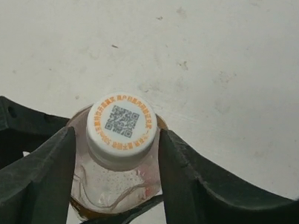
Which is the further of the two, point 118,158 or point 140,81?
point 140,81

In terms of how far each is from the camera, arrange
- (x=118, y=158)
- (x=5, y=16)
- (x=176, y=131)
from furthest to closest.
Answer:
(x=5, y=16) > (x=176, y=131) > (x=118, y=158)

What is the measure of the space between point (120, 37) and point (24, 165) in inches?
19.27

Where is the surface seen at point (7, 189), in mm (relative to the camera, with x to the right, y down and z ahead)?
(-34, 18, 75)

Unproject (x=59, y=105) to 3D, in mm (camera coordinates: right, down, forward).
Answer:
(-157, -12, 551)

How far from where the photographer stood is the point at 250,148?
497mm

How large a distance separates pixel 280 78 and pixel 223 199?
1.592 feet

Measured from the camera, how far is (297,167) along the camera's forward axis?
1.590 feet

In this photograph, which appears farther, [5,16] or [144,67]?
[5,16]

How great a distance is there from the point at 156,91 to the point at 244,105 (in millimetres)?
139

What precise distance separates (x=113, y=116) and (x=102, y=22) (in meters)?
0.47

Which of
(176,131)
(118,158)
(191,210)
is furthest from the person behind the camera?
(176,131)

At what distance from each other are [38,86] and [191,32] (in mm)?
285

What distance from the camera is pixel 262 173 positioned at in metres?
0.49

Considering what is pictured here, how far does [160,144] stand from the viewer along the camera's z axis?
119mm

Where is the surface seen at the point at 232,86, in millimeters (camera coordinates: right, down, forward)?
(130, -41, 519)

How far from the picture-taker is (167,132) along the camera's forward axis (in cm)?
13.3

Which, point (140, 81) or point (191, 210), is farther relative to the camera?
point (140, 81)

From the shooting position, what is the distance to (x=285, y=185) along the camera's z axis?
0.48 metres

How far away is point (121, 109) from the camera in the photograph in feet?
0.45

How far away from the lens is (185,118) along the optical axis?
0.52 m

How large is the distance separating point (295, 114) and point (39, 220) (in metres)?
0.49

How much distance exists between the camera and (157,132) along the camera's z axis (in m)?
0.14
